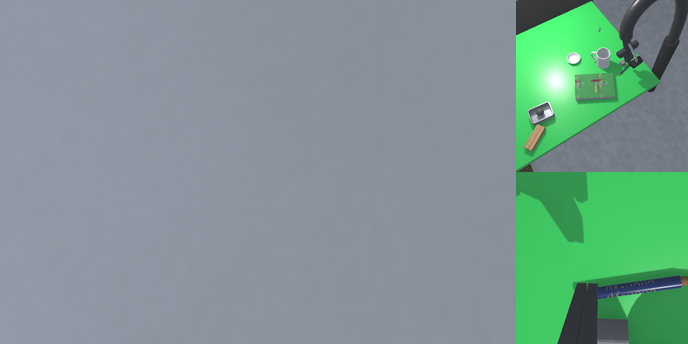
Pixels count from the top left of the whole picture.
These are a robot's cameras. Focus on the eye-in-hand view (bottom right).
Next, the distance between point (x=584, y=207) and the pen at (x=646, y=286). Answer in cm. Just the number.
7.0
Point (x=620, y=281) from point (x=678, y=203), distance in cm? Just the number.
6.9
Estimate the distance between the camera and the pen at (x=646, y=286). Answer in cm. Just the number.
13.7
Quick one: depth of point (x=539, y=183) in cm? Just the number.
13.4
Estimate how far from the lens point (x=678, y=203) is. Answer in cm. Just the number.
12.8
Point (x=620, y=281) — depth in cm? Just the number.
14.7
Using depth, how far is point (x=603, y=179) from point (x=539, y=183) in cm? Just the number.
4.4
